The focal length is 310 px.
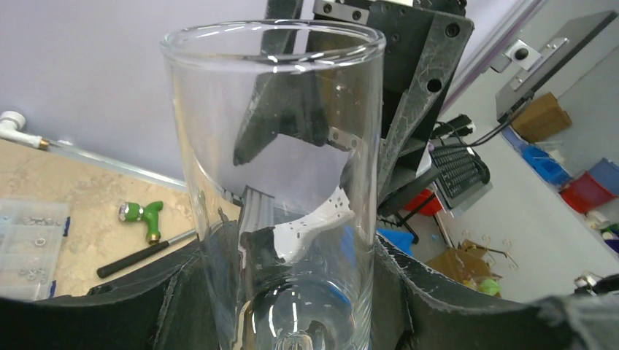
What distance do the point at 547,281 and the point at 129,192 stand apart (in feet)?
8.584

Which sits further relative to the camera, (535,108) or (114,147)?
(535,108)

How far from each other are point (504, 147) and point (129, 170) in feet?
9.475

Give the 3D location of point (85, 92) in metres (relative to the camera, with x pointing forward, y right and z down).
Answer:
(0.647, -0.479, -0.178)

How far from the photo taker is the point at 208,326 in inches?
3.92

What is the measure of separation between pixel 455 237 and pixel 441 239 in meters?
0.121

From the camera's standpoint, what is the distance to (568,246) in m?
2.145

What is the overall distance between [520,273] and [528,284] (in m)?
0.089

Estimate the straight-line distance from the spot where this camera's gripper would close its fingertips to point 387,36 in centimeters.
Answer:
13.0

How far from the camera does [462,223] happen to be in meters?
2.789

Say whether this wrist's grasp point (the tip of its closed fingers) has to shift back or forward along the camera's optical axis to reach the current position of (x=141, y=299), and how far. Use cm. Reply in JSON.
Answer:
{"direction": "back", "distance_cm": 8.4}

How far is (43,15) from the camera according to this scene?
551 millimetres

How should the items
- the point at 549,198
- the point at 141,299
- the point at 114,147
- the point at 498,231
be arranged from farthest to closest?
the point at 498,231 → the point at 549,198 → the point at 114,147 → the point at 141,299

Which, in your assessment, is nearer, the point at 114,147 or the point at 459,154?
the point at 114,147

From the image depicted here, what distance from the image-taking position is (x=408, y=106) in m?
0.174

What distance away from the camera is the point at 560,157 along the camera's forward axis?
261.0 centimetres

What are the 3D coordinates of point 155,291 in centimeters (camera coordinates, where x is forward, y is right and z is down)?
(7.1, -3.6, 2.6)

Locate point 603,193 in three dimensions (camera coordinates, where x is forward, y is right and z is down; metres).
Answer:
(2.190, 2.039, 0.112)

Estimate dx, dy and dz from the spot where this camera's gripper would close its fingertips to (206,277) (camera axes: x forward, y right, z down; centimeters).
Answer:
(-5.0, -2.6, 0.7)

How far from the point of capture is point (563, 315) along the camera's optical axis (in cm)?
3.2

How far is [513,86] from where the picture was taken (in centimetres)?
65.0

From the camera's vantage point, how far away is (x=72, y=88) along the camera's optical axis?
0.640m

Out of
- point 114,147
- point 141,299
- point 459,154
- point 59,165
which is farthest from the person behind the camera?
point 459,154

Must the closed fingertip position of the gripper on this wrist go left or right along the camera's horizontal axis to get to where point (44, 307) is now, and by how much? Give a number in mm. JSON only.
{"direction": "left", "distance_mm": 27}

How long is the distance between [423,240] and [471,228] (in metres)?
0.474

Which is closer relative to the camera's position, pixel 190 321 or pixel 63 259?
pixel 190 321
